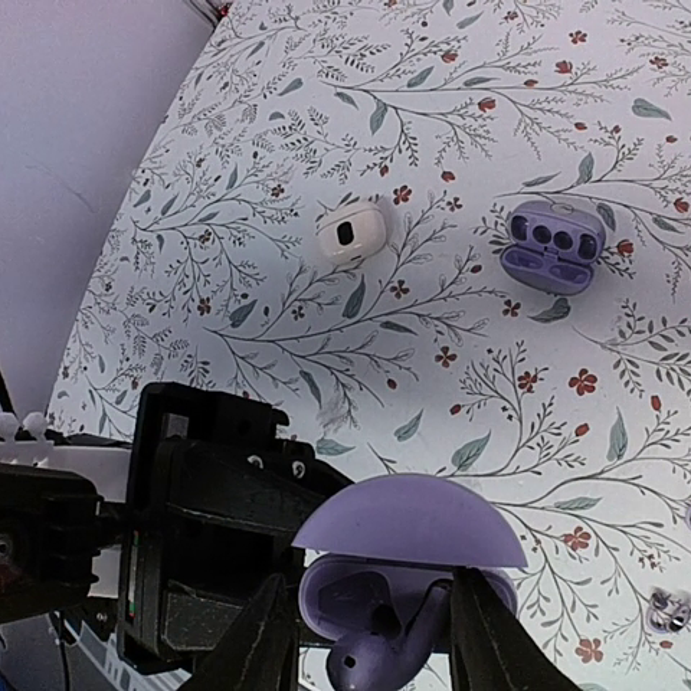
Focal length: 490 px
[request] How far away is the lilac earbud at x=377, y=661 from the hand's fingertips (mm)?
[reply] Roughly 17mm
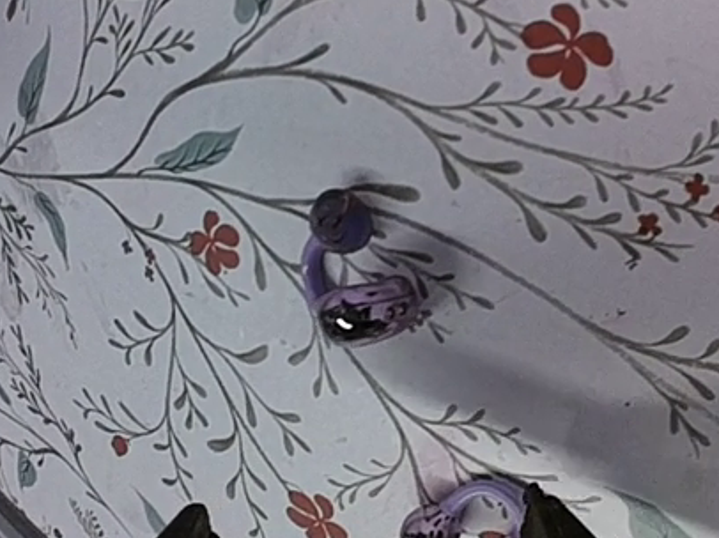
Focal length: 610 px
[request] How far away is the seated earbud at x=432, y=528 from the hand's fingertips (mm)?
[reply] Roughly 28mm
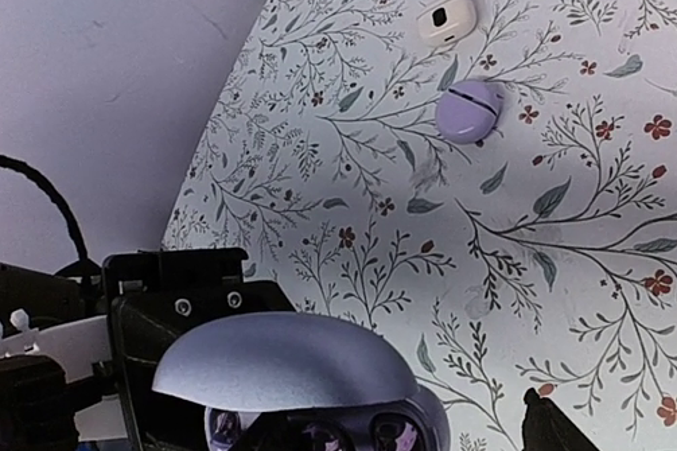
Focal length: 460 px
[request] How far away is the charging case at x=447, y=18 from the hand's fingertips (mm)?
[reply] Roughly 330mm
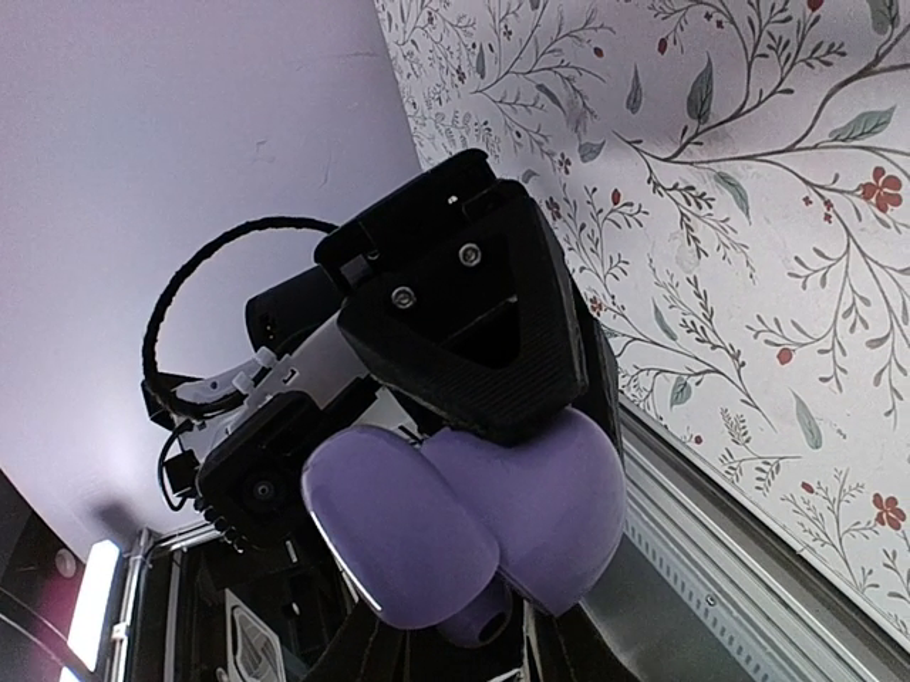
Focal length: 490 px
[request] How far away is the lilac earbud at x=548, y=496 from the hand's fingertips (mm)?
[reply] Roughly 41mm
